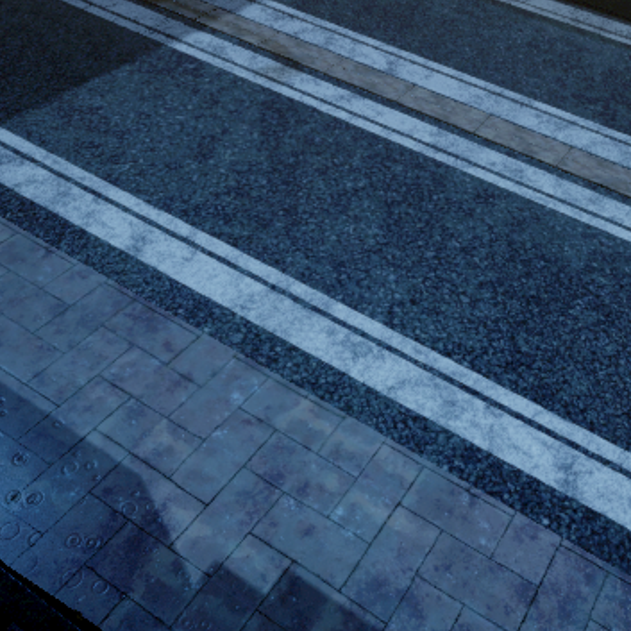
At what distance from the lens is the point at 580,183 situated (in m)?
7.29

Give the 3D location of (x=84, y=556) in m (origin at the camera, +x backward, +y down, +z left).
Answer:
(-4.33, 1.79, 1.67)

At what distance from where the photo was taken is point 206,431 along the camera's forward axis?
16.4 ft

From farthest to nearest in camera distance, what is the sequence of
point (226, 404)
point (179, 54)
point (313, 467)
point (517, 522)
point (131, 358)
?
point (179, 54)
point (131, 358)
point (226, 404)
point (313, 467)
point (517, 522)

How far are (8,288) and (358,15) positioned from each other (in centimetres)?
737

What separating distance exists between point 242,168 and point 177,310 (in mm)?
2379

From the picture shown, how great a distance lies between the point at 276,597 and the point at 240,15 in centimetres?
948

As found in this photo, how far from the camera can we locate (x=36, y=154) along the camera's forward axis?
7.85m

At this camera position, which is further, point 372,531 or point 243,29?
point 243,29

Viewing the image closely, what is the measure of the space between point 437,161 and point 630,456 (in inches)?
180

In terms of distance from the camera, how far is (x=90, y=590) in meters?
4.15

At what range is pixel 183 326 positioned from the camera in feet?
19.2

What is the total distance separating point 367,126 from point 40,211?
13.5 ft

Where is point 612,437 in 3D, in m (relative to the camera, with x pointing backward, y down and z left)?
(-4.69, 1.08, -2.66)

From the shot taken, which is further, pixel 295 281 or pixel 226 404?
pixel 295 281

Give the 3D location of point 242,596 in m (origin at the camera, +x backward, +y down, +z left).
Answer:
(-4.02, 2.03, 0.53)

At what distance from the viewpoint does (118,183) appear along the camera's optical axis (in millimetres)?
7430

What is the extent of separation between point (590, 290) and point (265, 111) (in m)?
5.00

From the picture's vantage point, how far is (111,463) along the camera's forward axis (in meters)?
4.86

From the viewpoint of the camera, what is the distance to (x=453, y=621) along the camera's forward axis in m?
3.75

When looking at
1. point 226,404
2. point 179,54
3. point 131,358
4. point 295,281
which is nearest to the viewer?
point 226,404

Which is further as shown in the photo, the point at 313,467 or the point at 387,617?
the point at 313,467

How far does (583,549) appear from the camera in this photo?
401 centimetres
